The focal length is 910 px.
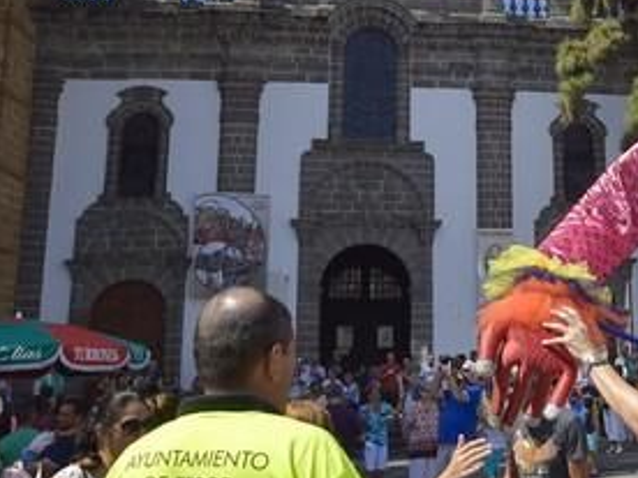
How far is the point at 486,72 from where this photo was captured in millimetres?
17967

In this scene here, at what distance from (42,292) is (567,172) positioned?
10.3m

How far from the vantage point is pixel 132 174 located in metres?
18.2

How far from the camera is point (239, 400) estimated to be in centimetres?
206

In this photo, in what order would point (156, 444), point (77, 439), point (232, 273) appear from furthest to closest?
1. point (232, 273)
2. point (77, 439)
3. point (156, 444)

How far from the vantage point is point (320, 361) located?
56.7 ft

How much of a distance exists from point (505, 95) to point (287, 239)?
517 cm

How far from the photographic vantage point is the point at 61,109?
18.3m

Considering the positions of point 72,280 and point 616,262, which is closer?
point 616,262

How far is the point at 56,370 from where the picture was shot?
445 inches

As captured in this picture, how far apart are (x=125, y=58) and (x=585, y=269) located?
1684 cm

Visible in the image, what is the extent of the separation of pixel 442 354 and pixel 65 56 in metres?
9.29

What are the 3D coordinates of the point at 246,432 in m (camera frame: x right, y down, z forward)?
(-0.15, 0.41, 1.98)

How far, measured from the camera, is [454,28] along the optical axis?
58.9 ft

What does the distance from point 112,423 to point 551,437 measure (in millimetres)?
2026

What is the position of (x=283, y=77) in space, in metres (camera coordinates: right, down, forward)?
(-0.67, -3.20, 18.16)

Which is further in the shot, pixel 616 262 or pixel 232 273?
pixel 232 273

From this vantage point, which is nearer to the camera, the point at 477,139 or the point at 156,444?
the point at 156,444

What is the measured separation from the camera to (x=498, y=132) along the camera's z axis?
1775 cm

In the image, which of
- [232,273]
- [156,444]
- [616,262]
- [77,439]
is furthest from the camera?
[232,273]

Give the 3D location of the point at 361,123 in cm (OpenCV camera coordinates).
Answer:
(88, -231, 1813)

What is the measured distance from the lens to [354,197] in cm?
1763

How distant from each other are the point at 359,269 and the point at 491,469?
10145mm
